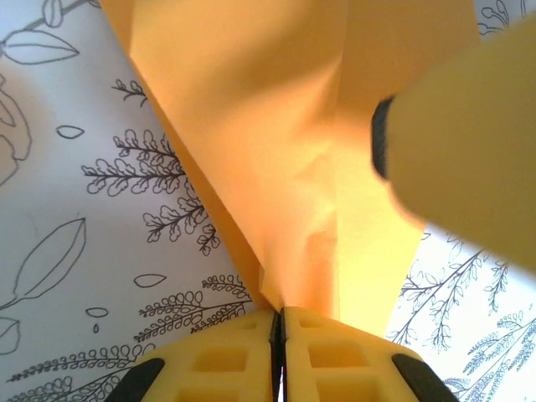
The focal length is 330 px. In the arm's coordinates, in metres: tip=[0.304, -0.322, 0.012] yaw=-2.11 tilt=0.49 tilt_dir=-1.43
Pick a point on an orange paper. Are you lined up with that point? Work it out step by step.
Orange paper: at (265, 90)
Going straight down, the gripper lands at: (277, 320)
Error right in the picture ≈ -0.004 m
Error up in the picture ≈ 0.063 m
Picture right, in the arm's axes = (cos(yaw), sin(yaw)) = (cos(-2.11), sin(-2.11)) = (-0.513, -0.858)
Picture up, in the arm's axes = (-sin(yaw), cos(yaw)) = (0.858, -0.513)
Move = error right · picture right + error up · picture up = -0.004 · (-0.513, -0.858) + 0.063 · (0.858, -0.513) = (0.056, -0.029) m
Target = tip + move = (0.304, -0.322) + (0.056, -0.029) = (0.360, -0.351) m
Length of the move = √(0.056² + (-0.029)²) = 0.063 m
Lined up (within 0.02 m)? 0.063 ≥ 0.02, so no
